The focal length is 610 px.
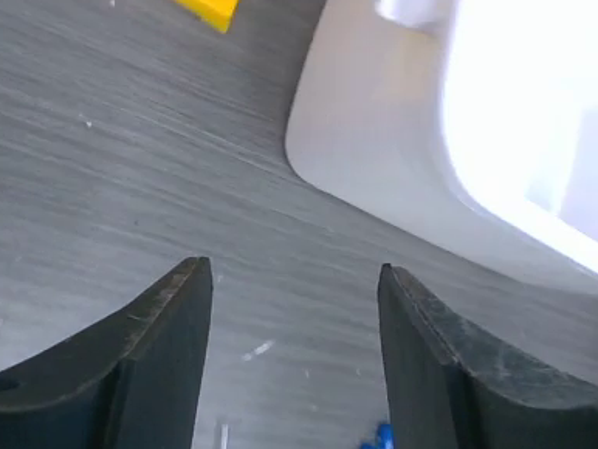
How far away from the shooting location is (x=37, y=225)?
329mm

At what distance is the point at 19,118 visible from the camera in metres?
0.323

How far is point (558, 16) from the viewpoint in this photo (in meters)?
0.440

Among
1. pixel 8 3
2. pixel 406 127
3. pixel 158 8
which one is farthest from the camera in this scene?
pixel 158 8

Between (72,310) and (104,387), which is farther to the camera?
(72,310)

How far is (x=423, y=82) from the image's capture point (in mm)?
270

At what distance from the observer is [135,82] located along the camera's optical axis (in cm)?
35.4

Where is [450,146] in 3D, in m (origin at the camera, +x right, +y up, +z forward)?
(0.060, 0.031, 0.240)

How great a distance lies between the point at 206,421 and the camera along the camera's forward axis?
0.382 m

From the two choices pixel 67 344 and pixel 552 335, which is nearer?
pixel 67 344

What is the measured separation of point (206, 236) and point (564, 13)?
30.3 cm

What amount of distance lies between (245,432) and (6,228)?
193 millimetres

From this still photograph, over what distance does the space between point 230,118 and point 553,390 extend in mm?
333

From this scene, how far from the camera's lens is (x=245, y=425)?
39.5cm

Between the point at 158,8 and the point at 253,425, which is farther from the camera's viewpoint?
the point at 253,425

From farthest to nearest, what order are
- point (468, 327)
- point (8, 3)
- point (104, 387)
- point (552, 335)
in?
point (552, 335) > point (8, 3) > point (468, 327) > point (104, 387)

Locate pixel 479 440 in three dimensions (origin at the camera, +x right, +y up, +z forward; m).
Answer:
(0.020, -0.024, 0.068)

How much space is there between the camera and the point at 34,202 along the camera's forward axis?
0.329 metres

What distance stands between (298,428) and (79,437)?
0.371 meters

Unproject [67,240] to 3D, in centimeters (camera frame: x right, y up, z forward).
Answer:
(-12.9, -0.9, 33.8)

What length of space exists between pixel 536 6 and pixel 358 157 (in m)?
0.215

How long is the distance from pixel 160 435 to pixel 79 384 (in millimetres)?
30

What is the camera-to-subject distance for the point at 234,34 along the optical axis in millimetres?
385
